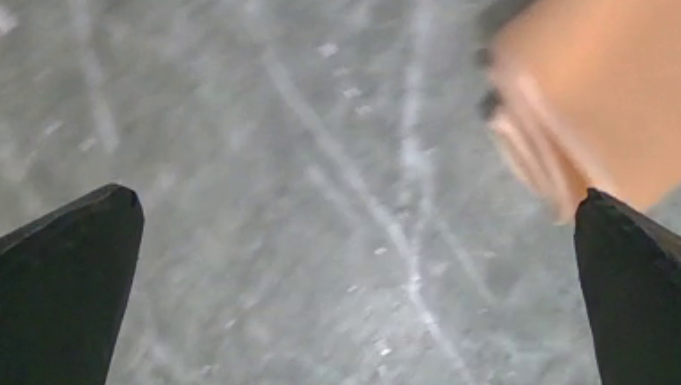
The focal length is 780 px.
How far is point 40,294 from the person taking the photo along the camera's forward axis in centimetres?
11.1

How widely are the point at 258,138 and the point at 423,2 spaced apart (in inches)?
3.63

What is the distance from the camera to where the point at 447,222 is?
1.162 ft

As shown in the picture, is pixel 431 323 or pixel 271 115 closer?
pixel 271 115

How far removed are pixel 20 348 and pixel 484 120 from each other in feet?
0.85

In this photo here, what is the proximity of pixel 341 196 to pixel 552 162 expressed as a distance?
0.311 ft

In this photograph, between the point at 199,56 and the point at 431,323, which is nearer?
the point at 199,56

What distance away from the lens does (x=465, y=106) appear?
33.4 cm

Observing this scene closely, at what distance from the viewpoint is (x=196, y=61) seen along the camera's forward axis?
12.86 inches

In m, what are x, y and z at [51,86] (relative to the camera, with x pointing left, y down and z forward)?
(0.122, -0.045, 0.330)

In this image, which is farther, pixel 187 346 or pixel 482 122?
pixel 187 346

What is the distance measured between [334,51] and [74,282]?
0.716ft

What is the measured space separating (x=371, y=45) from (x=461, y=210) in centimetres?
8.6

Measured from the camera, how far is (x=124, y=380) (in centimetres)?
38.2

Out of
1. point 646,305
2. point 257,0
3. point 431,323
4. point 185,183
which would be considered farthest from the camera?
point 431,323

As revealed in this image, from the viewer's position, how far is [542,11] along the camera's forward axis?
0.30m

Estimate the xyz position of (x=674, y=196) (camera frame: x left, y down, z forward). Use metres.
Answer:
(-0.155, 0.002, 0.350)

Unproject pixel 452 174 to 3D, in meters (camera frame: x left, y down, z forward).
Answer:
(-0.050, -0.008, 0.346)

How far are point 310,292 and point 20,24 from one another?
17.2cm

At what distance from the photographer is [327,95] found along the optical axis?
332 mm

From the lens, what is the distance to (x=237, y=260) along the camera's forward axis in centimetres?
36.0

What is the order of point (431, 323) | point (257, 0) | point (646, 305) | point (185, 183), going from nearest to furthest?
point (646, 305) < point (257, 0) < point (185, 183) < point (431, 323)

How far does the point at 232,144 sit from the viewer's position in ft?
1.12
